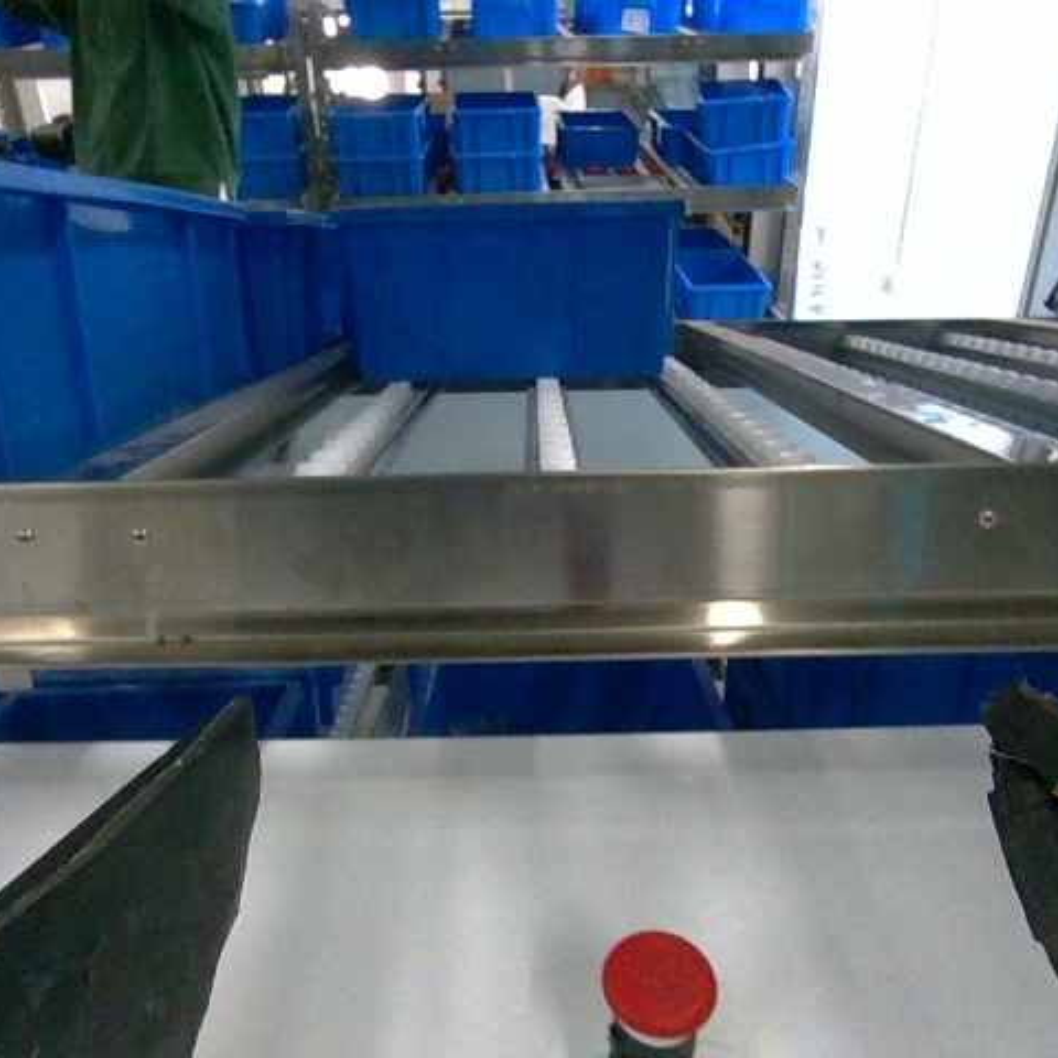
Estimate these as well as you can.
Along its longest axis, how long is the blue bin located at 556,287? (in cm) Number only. 31.7
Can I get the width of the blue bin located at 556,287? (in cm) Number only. 17.1
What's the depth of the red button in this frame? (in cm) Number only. 29.7
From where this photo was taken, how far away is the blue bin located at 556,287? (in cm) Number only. 88.8
